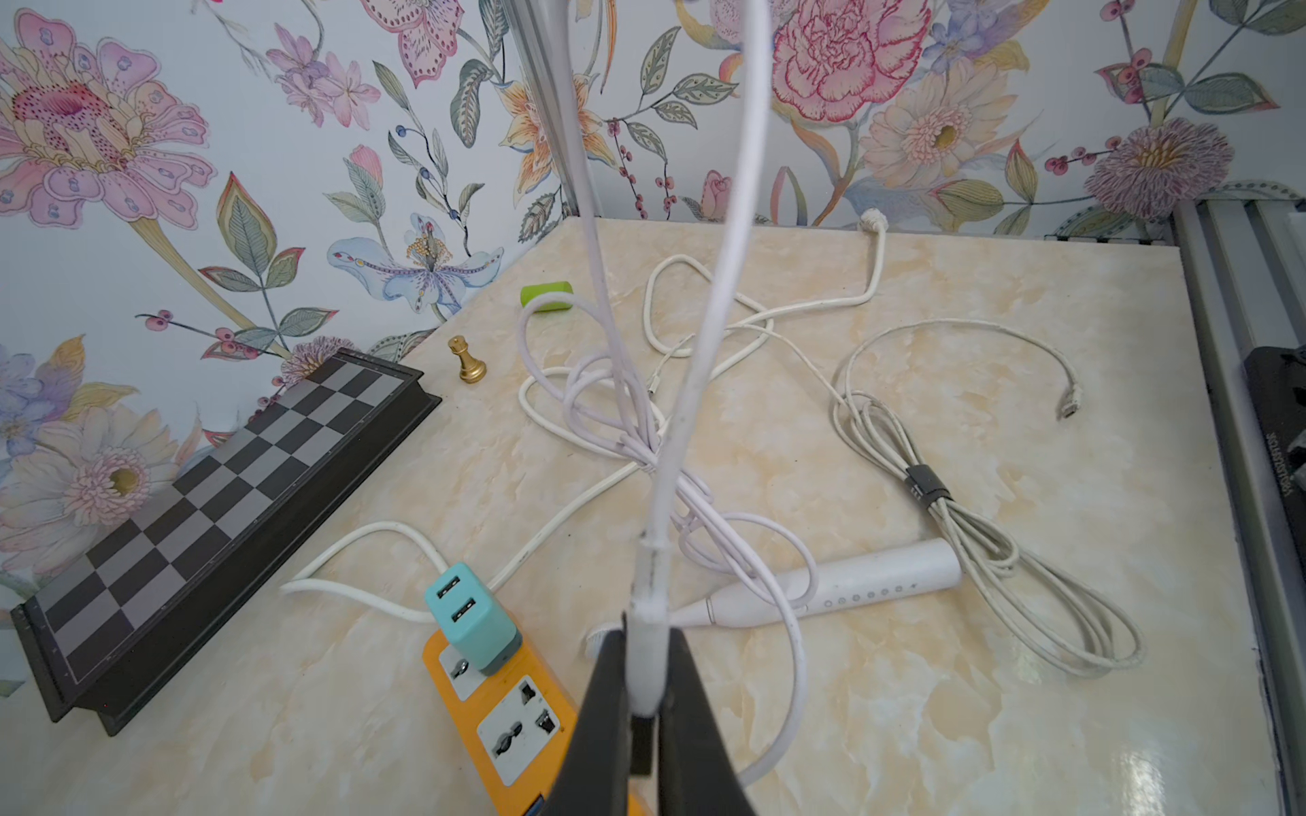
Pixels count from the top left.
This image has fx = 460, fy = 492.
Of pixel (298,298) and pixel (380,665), pixel (380,665) is lower.
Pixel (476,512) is 0.0 cm above the table.
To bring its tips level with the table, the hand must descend 18.4 cm.
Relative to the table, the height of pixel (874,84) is 11.6 cm.
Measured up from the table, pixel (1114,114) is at 7.5 cm.
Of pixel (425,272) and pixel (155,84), pixel (425,272) is lower.
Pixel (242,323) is 11.2 cm above the table.
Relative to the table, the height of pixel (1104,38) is 13.3 cm.
